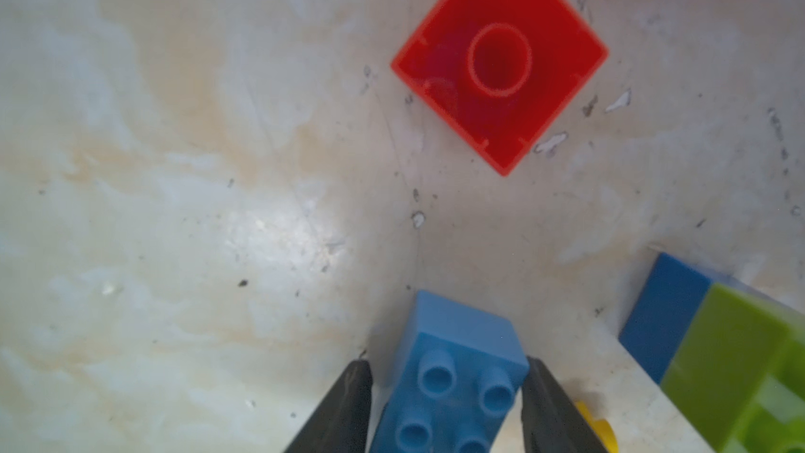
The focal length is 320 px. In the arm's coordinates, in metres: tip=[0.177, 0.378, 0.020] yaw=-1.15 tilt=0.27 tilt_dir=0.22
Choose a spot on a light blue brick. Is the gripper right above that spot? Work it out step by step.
Light blue brick: pixel (457, 377)
Going straight down, the gripper lands at: (450, 367)
Error right in the picture ~ 0.001 m
Error up in the picture ~ 0.008 m (measured in the arm's xy plane; from this camera angle, the point appears below the landing spot)
Picture right, in the arm's axes = (cos(yaw), sin(yaw)) = (cos(-1.15), sin(-1.15)) = (0.408, -0.913)
Picture up, in the arm's axes = (-sin(yaw), cos(yaw)) = (0.913, 0.408)
Move = error right * picture right + error up * picture up = 0.001 * (0.408, -0.913) + 0.008 * (0.913, 0.408) = (0.008, 0.002) m
Goal = tip + move = (0.177, 0.378) + (0.008, 0.002) = (0.185, 0.380) m
Length of the move = sqrt(0.008**2 + 0.002**2) = 0.008 m
Lined up (within 0.02 m)? 0.008 < 0.02, so yes
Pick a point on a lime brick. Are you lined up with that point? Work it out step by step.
Lime brick: pixel (729, 352)
Going straight down, the gripper lands at: (450, 367)
Error right in the picture ~ 0.067 m
Error up in the picture ~ 0.016 m
Picture right, in the arm's axes = (cos(yaw), sin(yaw)) = (cos(-1.15), sin(-1.15)) = (0.408, -0.913)
Picture up, in the arm's axes = (-sin(yaw), cos(yaw)) = (0.913, 0.408)
Move = error right * picture right + error up * picture up = 0.067 * (0.408, -0.913) + 0.016 * (0.913, 0.408) = (0.042, -0.055) m
Goal = tip + move = (0.177, 0.378) + (0.042, -0.055) = (0.219, 0.323) m
Length of the move = sqrt(0.042**2 + (-0.055)**2) = 0.069 m
Lined up (within 0.02 m)? 0.069 >= 0.02, so no
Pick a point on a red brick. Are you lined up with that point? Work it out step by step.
Red brick: pixel (500, 55)
Going straight down, the gripper lands at: (450, 367)
Error right in the picture ~ 0.011 m
Error up in the picture ~ 0.081 m
Picture right, in the arm's axes = (cos(yaw), sin(yaw)) = (cos(-1.15), sin(-1.15)) = (0.408, -0.913)
Picture up, in the arm's axes = (-sin(yaw), cos(yaw)) = (0.913, 0.408)
Move = error right * picture right + error up * picture up = 0.011 * (0.408, -0.913) + 0.081 * (0.913, 0.408) = (0.078, 0.023) m
Goal = tip + move = (0.177, 0.378) + (0.078, 0.023) = (0.255, 0.401) m
Length of the move = sqrt(0.078**2 + 0.023**2) = 0.081 m
Lined up (within 0.02 m)? 0.081 >= 0.02, so no
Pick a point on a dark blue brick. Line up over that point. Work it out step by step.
Dark blue brick: pixel (660, 313)
Going straight down, the gripper lands at: (450, 367)
Error right in the picture ~ 0.063 m
Error up in the picture ~ 0.016 m
Picture right, in the arm's axes = (cos(yaw), sin(yaw)) = (cos(-1.15), sin(-1.15)) = (0.408, -0.913)
Picture up, in the arm's axes = (-sin(yaw), cos(yaw)) = (0.913, 0.408)
Move = error right * picture right + error up * picture up = 0.063 * (0.408, -0.913) + 0.016 * (0.913, 0.408) = (0.040, -0.051) m
Goal = tip + move = (0.177, 0.378) + (0.040, -0.051) = (0.217, 0.327) m
Length of the move = sqrt(0.040**2 + (-0.051)**2) = 0.065 m
Lined up already (within 0.02 m)? 0.065 >= 0.02, so no
